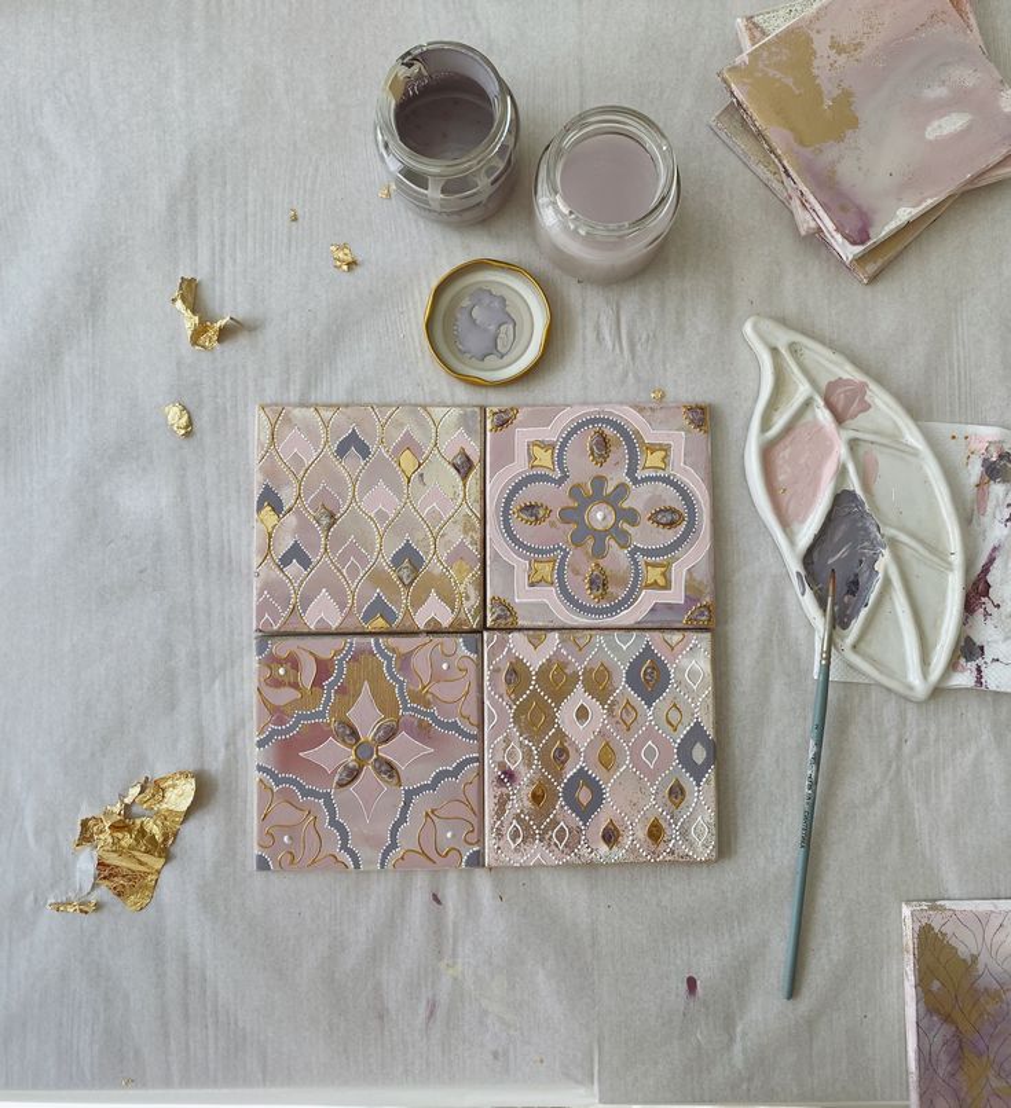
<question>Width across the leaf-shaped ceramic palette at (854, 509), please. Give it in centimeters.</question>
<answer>7.8 cm.</answer>
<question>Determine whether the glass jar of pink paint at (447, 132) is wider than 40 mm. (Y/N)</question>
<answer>Y.</answer>
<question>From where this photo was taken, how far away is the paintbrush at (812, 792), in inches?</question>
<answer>24.8 in.</answer>
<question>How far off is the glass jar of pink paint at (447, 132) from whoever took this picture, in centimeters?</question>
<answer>64.3 cm.</answer>
